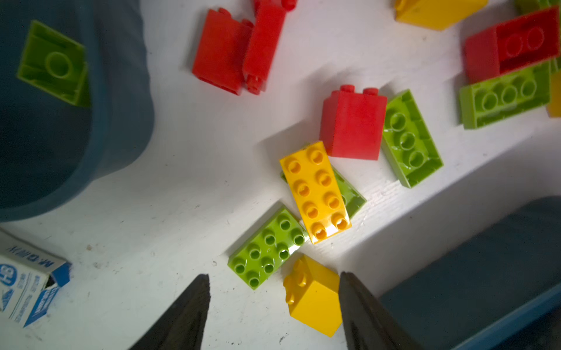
How wide is the lime eight-stud brick at pixel (277, 239), so I know how far to open the claw? (Unit: centimeters) Number only.
=> 3.3
Tell me the actual length of the lime eight-stud brick at pixel (277, 239). (Unit: centimeters) Number only.
=> 6.1
How much distance lies between the lime green brick at pixel (53, 66) and the square yellow brick at pixel (312, 282), point to point? (Unit: centimeters) Number only.
=> 20.6
